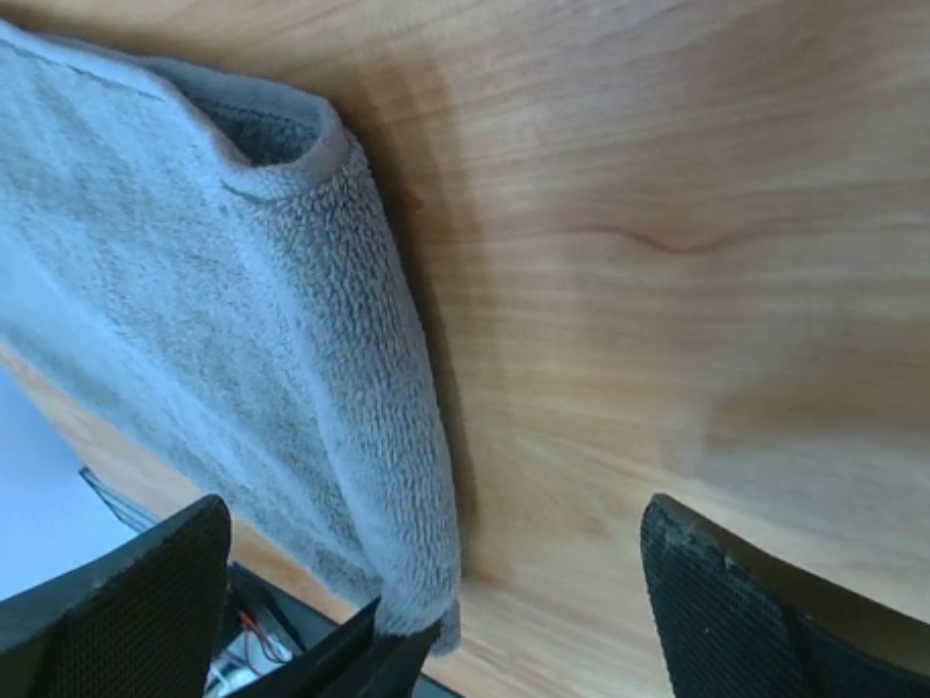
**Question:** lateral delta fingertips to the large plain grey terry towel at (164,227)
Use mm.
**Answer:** It's 70mm left.

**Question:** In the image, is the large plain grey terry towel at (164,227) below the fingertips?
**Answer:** No.

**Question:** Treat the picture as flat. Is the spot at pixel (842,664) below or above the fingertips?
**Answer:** In the picture, the spot at pixel (842,664) is below the fingertips.

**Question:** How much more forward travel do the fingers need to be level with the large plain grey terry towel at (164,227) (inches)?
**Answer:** 3.2in.

